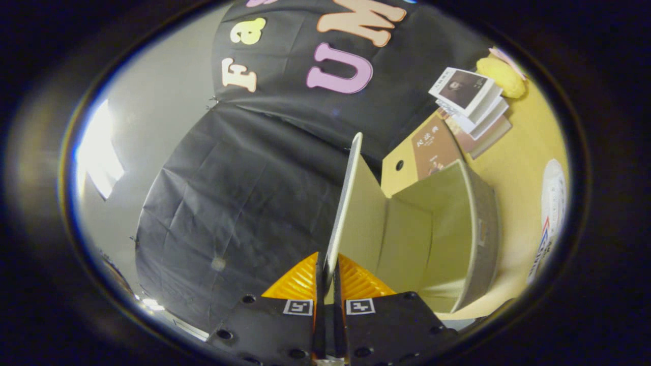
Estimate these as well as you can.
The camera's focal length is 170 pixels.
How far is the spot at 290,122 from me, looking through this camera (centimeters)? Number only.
100.5
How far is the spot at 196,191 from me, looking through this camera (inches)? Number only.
26.7
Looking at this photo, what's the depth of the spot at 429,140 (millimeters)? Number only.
483
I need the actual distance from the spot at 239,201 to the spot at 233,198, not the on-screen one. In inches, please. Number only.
1.5
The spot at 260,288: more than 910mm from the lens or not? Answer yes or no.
no
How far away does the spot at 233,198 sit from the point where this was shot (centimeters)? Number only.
74.1
